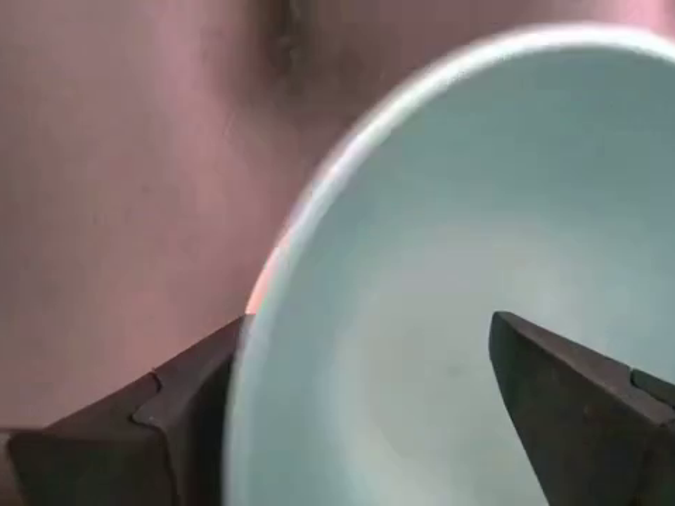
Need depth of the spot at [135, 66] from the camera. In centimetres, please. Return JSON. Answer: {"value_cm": 28.9}
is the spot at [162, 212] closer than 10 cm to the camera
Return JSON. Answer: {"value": false}
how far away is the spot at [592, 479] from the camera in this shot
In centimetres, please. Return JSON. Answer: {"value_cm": 7.1}
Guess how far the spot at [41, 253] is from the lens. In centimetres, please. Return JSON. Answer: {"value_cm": 27.5}
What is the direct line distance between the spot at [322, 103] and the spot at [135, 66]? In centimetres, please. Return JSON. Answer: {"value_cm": 12.1}
